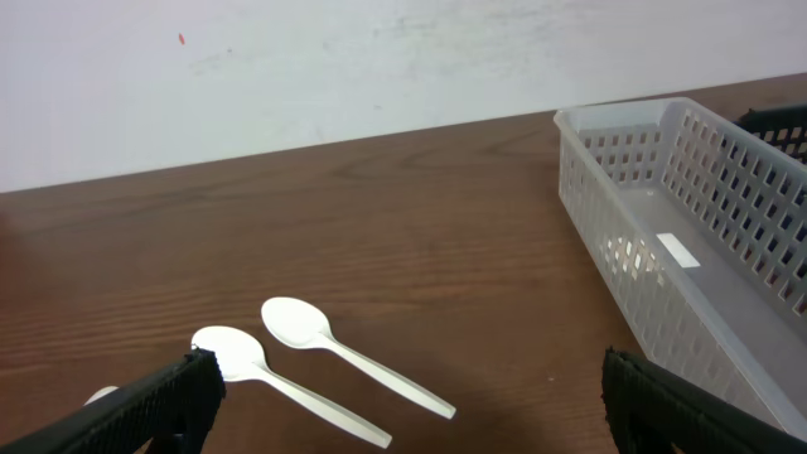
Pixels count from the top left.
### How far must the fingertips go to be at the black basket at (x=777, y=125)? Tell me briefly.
About 41.1cm straight-line.

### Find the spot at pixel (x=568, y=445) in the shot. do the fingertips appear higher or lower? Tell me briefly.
The fingertips are higher in the shot.

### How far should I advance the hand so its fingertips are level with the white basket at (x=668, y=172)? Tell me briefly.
31.4cm forward.

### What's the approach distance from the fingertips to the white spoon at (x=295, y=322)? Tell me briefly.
About 18.3cm along the axis.

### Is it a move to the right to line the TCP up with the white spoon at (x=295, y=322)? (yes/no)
No

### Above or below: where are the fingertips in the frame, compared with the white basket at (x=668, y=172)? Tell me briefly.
In the frame, the fingertips are below the white basket at (x=668, y=172).

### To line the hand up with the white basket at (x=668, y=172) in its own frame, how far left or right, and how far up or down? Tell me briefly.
Shift 25.9cm right and 5.5cm down.

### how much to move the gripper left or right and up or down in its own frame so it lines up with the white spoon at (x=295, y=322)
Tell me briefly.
It's 8.6cm left and 13.5cm down in the gripper's frame.

